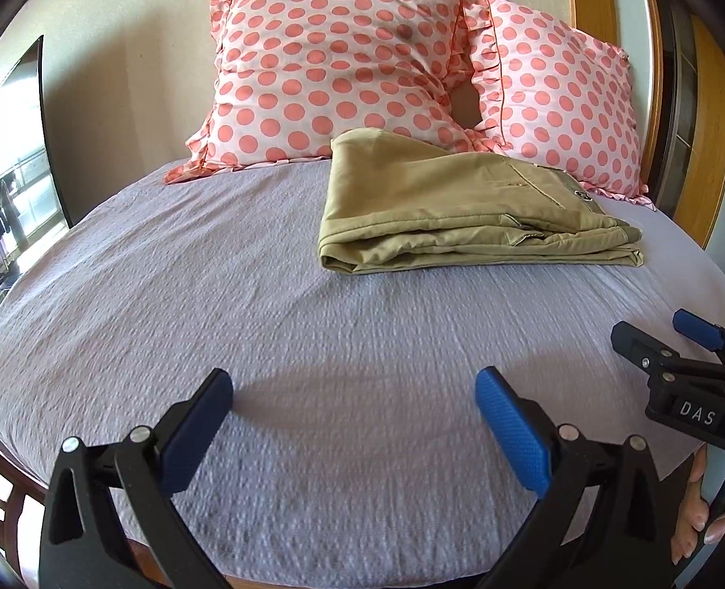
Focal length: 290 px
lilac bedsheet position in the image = <281, 344>
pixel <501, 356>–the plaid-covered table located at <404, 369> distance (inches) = no plaid-covered table in this image
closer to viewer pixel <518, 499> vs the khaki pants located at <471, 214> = pixel <518, 499>
